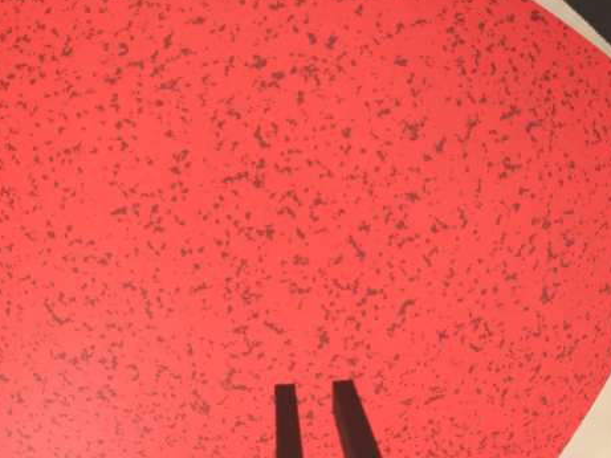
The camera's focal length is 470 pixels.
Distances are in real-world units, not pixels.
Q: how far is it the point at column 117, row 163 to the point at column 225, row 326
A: About 8.8 cm.
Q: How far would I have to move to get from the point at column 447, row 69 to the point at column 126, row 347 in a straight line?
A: About 19.7 cm.
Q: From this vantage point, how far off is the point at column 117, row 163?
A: About 19.3 cm.
